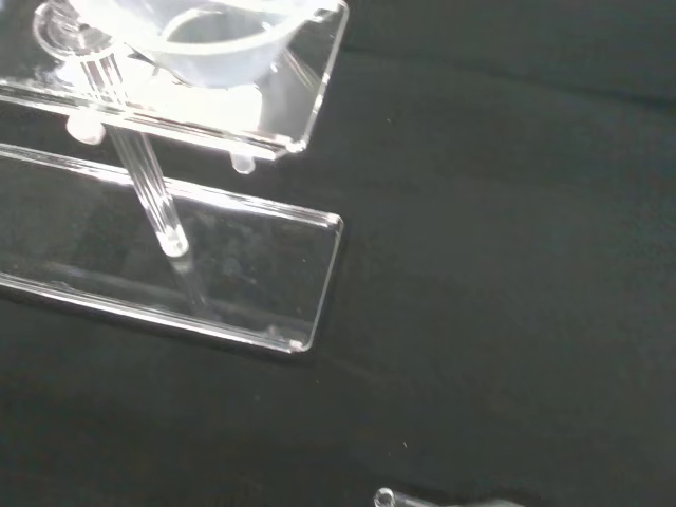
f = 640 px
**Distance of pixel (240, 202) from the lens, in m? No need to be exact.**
roughly 0.43 meters

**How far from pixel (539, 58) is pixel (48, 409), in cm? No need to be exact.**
roughly 42 centimeters

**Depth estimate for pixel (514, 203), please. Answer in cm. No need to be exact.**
roughly 44 centimeters

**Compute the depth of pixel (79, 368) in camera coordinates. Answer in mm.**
roughly 379 millimeters

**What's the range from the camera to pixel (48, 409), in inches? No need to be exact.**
roughly 14 inches

